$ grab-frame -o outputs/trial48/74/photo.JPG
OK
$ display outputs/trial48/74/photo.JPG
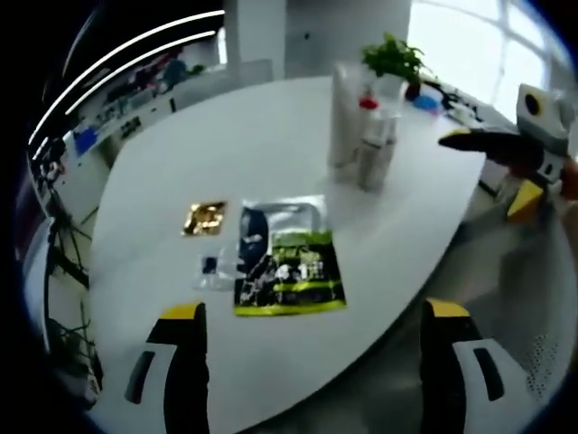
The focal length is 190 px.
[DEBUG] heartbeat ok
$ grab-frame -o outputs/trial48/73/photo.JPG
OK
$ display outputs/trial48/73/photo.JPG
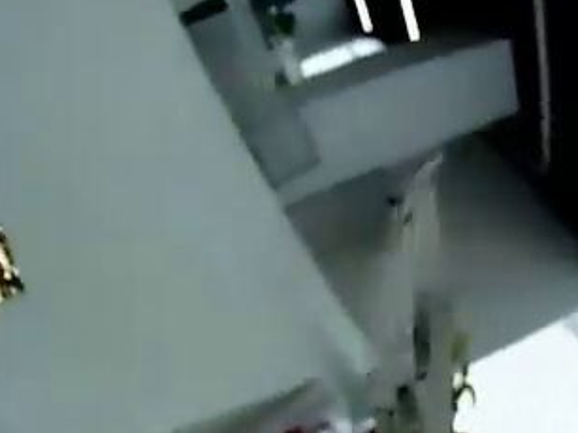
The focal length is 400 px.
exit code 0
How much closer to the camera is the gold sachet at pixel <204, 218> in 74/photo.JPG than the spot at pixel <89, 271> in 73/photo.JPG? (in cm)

9.6

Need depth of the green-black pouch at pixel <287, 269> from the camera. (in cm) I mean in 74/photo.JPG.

20.5

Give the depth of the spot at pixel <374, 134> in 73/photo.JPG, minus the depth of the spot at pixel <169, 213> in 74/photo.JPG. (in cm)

255.5

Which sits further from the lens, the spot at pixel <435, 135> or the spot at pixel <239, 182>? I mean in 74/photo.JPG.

spot at pixel <435, 135>

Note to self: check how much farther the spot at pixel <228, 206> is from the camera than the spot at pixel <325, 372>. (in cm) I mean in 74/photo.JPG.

13.0

